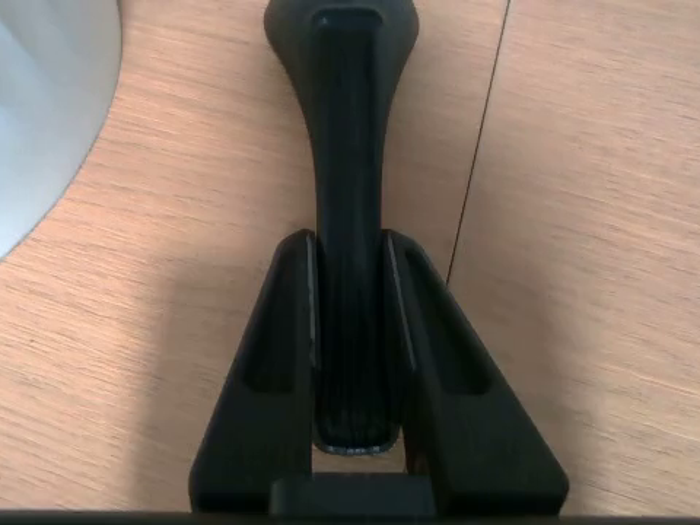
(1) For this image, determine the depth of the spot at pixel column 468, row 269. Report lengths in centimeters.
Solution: That's 11.7 centimeters.
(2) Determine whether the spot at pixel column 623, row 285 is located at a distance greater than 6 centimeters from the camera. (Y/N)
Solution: Y.
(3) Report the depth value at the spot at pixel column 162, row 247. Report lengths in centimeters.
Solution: The spot at pixel column 162, row 247 sits about 11.4 centimeters away.
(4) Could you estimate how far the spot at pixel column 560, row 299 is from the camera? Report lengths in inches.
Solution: It's 4.5 inches away.
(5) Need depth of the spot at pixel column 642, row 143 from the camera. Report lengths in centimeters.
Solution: It's roughly 13.1 centimeters from the lens.
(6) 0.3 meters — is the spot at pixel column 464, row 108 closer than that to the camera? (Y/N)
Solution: Y.
